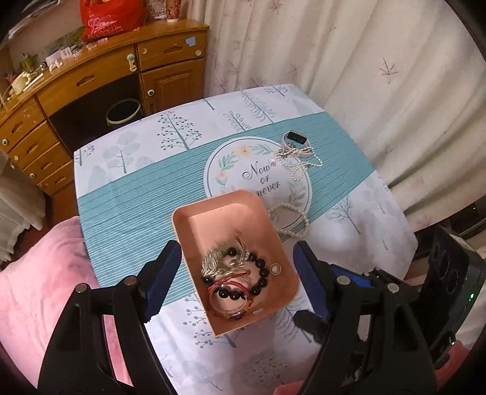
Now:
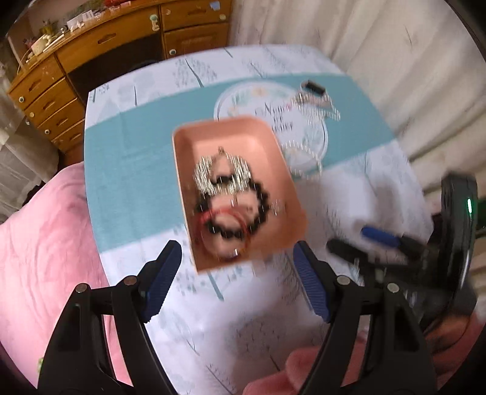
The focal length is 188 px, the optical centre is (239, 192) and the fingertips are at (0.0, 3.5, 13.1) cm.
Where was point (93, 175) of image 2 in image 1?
[95, 249]
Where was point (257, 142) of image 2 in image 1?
[250, 213]
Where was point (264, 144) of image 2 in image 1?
[256, 213]
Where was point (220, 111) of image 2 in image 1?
[209, 178]
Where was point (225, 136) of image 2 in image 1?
[219, 208]
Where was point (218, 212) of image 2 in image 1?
[224, 282]
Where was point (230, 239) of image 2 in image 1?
[236, 299]
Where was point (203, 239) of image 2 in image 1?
[212, 305]
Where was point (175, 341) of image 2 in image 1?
[199, 383]
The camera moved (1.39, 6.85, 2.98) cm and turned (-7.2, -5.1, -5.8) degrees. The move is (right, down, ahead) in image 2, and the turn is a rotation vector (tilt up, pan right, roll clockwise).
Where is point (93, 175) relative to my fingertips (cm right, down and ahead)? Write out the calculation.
Match in image 1: (95, 249)
Lens distortion: too large to triangulate
Depth ≈ 23.8 cm
Right of the camera ≈ -24.0 cm
Down from the camera ≈ -2.8 cm
From the fingertips = (right, down, depth) − fingertips = (-24.0, -2.8, 23.8) − (0.0, 3.5, 13.1) = (-24.0, -6.3, 10.7) cm
Between the fingers? no
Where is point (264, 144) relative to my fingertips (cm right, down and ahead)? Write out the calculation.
Match in image 1: (256, 213)
Lens distortion: small
Corrected for the turn = (256, 213) rotated by (7.2, 5.1, 5.8) degrees = (272, 192)
Parallax in y = 192 − 144 = 48 px
Pixels from centre = 192 − 192 = 0 px
Depth = (focal length × move down − pixels from centre × move ahead) ÷ parallax = (188 × 6.85 − 0 × 2.98) ÷ 48 = (1287.8 − 0) ÷ 48 = 1287.8 ÷ 48 = 26.8 cm
Right of the camera ≈ 3.8 cm
Down from the camera ≈ -7.1 cm
From the fingertips = (right, down, depth) − fingertips = (3.8, -7.1, 26.8) − (0.0, 3.5, 13.1) = (3.8, -10.6, 13.7) cm
Between the fingers? no
